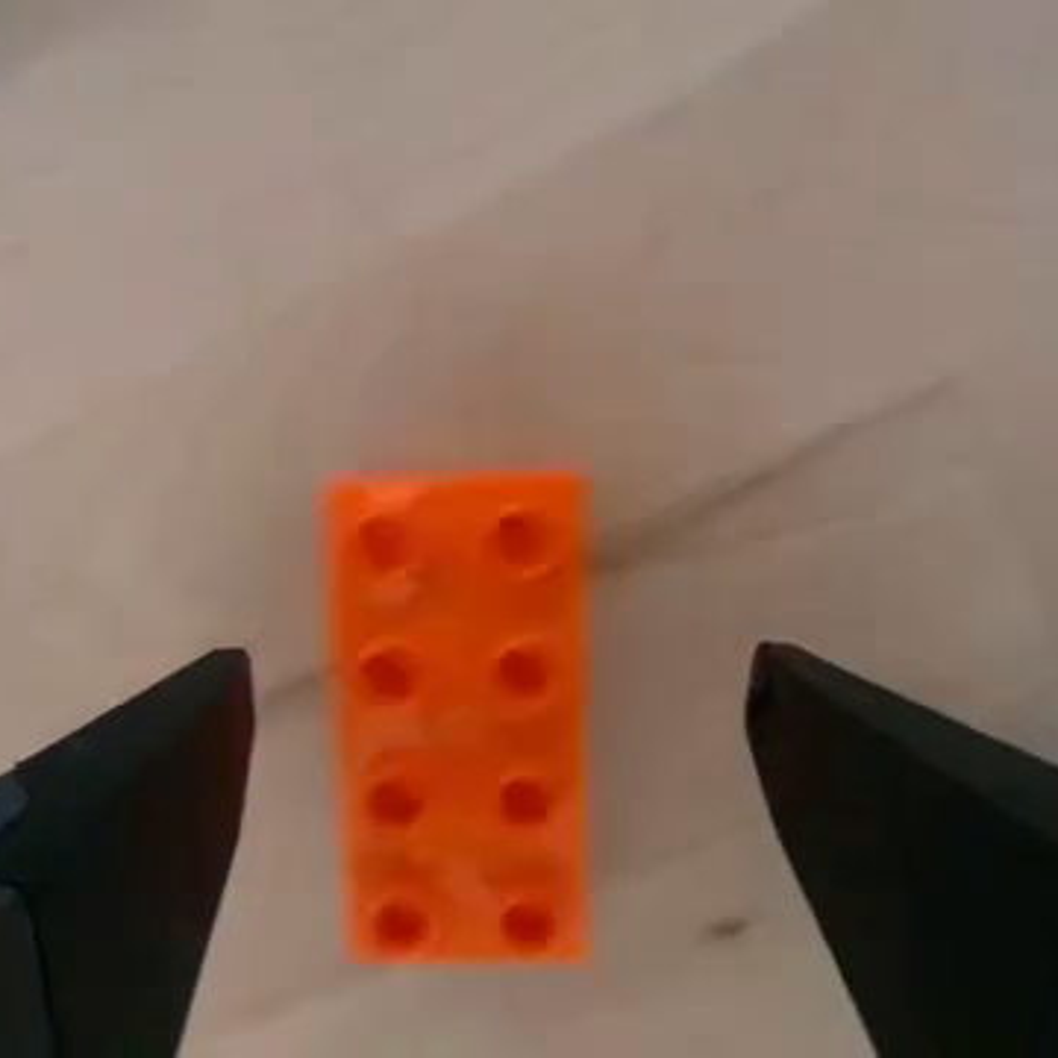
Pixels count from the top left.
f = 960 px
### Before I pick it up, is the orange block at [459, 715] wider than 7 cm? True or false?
false

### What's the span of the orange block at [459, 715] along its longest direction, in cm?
about 6.3 cm

